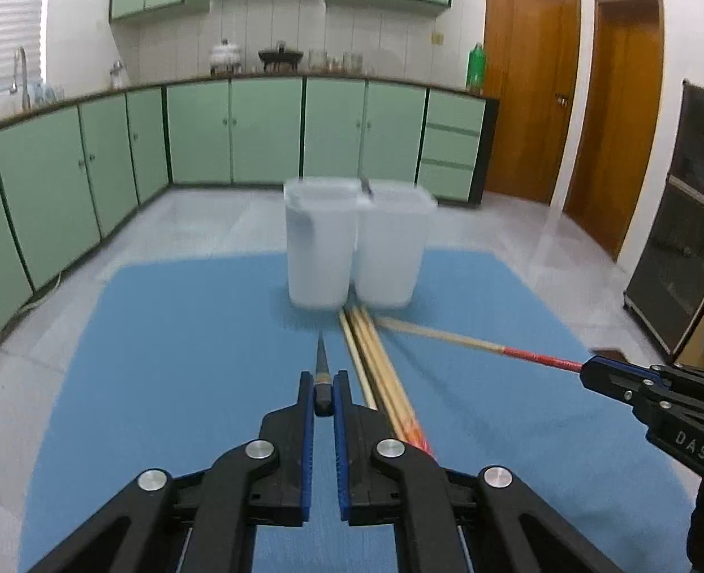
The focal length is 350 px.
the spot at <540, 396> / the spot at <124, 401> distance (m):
0.4
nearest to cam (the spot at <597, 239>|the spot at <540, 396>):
spot at <540, 396>
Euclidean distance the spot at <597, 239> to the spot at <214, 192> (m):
2.8
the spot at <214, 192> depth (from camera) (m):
2.1
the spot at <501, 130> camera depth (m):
2.4
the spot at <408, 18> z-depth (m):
1.9
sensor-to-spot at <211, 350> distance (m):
0.3
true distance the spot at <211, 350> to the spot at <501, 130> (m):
2.8
